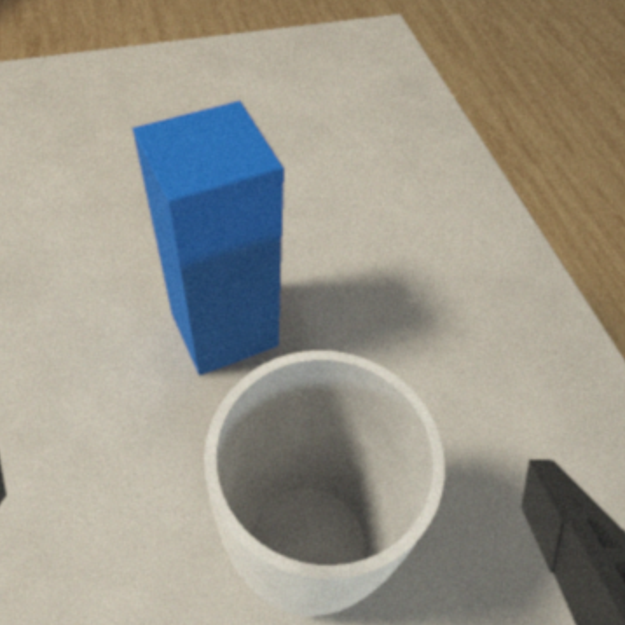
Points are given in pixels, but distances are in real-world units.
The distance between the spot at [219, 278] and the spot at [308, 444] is 97mm.
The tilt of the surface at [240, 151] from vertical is 90°.
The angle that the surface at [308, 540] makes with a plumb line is 90°.
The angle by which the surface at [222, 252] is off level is 90°.
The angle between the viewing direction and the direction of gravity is 35°.
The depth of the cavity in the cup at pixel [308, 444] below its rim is 126mm.
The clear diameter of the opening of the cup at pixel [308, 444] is 82mm.
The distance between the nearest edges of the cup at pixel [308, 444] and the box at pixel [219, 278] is 76mm.
